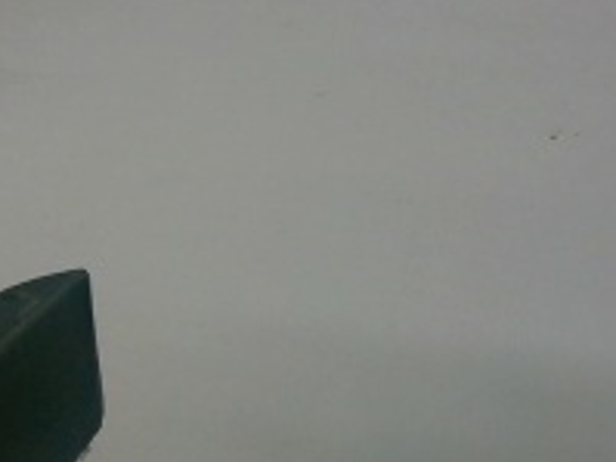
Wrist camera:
Ranking point (317, 172) and point (224, 429) by depth, the farther comes out as point (317, 172).
For point (373, 128) versus point (227, 345), closer to the camera is point (227, 345).
Measured from the camera, point (320, 293) is 7.8 in away.
The camera sees point (583, 382) at a depth of 6.5 in.
Point (373, 454) is at a depth of 6.4 in.
